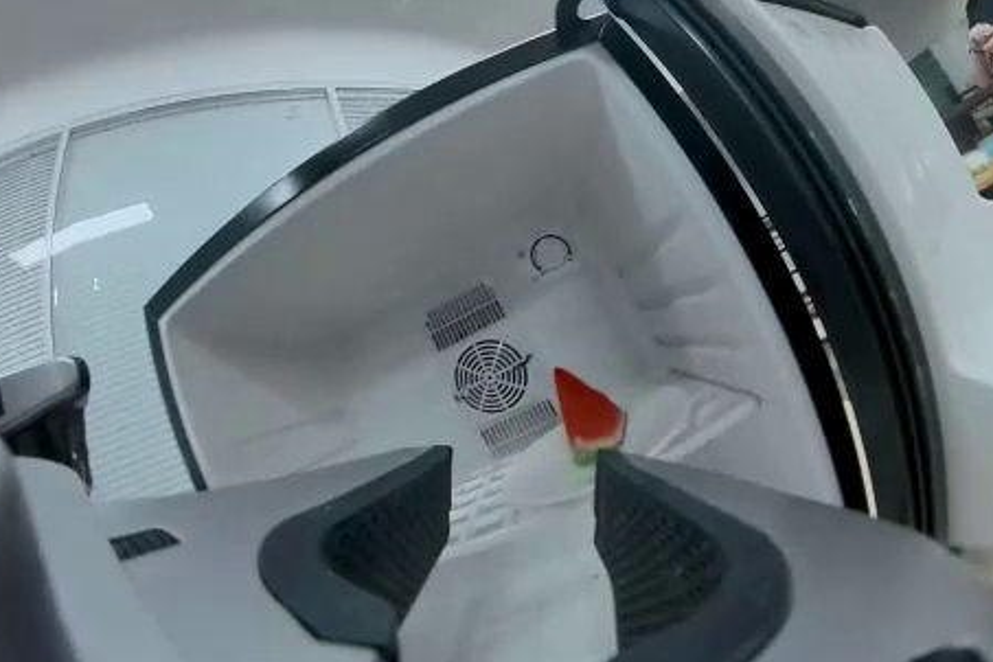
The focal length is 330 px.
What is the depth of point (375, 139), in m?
0.170
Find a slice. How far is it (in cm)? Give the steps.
Position in the image: (586, 415)
Opposite edges: (559, 418), (614, 402)
Size in pixels = sqrt((614 - 559)^2 + (418 - 402)^2) = 57 px
Physical size ≈ 4.0 cm
Depth = focal length * physical size / size in pixels = 330 * 4.0 / 57 = 23.2 cm
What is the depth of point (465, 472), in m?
0.350
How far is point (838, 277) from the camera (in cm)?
11.0
